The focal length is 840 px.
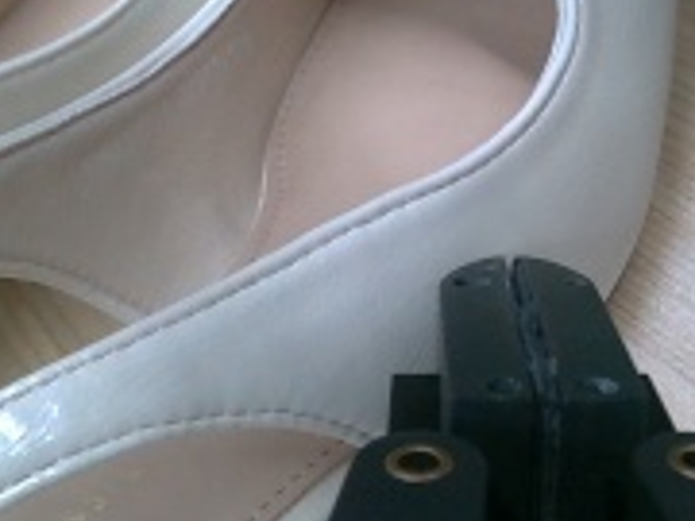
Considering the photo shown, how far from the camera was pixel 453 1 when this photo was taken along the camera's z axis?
16.5 centimetres

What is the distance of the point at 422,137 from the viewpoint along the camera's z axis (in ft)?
0.521

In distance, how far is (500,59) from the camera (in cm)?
15.8

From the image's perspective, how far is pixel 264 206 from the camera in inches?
6.62

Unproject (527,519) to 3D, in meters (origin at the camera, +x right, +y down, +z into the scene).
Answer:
(0.017, 0.025, 0.077)

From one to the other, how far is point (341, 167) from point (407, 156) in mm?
14

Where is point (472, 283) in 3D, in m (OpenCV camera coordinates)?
(0.015, 0.003, 0.100)

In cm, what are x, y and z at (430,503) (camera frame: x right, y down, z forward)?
(0.7, 1.9, 6.6)

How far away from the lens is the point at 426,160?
156 millimetres

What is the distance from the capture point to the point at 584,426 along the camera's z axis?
0.249ft

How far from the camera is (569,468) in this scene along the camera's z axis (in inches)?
3.01

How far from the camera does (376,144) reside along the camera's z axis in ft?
0.535

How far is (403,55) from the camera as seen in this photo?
167 mm

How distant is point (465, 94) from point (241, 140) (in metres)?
0.044
